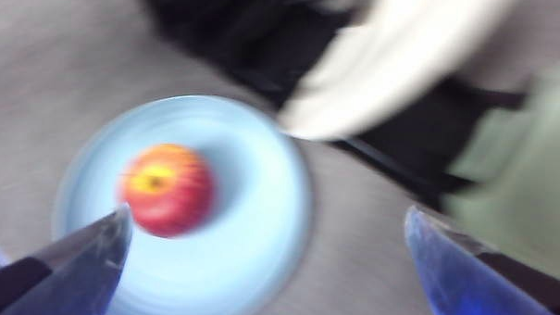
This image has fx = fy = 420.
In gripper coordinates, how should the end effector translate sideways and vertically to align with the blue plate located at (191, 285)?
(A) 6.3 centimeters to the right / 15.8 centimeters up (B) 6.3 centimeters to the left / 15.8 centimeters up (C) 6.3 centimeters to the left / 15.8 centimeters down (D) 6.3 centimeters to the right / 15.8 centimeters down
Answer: (C) 6.3 centimeters to the left / 15.8 centimeters down
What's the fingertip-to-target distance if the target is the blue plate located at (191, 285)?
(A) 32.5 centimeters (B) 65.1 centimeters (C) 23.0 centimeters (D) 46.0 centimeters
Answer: (C) 23.0 centimeters
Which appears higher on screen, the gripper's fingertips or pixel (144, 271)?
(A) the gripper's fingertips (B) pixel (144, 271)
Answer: (A) the gripper's fingertips
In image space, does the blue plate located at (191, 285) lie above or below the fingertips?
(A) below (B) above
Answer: (A) below
